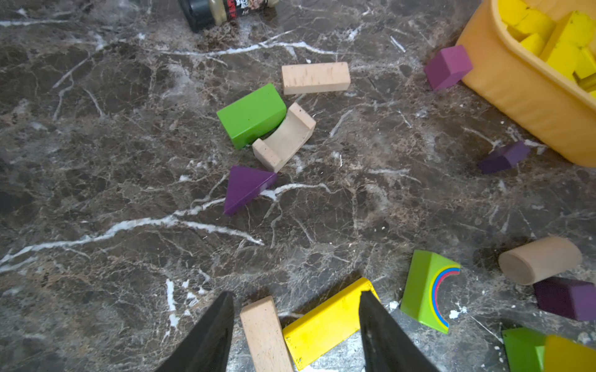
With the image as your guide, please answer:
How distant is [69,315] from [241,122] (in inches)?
8.49

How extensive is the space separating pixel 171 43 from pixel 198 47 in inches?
1.18

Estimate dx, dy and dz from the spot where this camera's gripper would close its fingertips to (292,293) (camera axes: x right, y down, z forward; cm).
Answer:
(-0.3, 4.7, 10.4)

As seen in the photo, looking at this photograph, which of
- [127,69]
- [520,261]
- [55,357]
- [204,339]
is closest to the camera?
[204,339]

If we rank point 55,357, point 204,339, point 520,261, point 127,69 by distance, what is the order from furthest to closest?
point 127,69 > point 520,261 > point 55,357 > point 204,339

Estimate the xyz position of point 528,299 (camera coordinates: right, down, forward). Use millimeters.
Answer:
(246, 114, 220)

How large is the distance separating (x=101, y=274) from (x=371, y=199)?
265mm

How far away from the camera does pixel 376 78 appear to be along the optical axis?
0.825 feet

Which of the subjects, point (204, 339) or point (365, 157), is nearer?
point (204, 339)

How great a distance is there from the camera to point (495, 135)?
9.94 inches

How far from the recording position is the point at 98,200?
198 mm

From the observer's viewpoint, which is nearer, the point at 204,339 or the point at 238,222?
the point at 204,339

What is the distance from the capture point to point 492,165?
22.9cm

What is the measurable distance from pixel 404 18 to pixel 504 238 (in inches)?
10.88

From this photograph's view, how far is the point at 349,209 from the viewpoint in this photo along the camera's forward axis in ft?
0.72

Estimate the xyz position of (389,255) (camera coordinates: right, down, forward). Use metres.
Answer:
(0.096, 0.068, 0.214)

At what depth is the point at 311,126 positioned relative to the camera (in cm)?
20.1

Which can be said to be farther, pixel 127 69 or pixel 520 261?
pixel 127 69

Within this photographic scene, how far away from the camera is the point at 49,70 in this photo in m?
0.22

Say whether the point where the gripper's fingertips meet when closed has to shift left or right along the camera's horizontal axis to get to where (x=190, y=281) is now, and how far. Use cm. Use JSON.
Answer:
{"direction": "left", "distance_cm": 9.7}

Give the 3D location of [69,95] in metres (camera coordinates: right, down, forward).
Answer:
(-0.232, -0.086, 0.214)

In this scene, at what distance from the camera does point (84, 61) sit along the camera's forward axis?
222 millimetres

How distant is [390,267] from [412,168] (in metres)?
0.10

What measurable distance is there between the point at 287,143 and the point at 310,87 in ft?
0.22

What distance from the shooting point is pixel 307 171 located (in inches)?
8.75

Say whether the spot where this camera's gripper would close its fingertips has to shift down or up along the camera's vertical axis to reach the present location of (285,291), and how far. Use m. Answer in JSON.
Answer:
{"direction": "down", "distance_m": 0.045}

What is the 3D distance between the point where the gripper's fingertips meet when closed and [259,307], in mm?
104
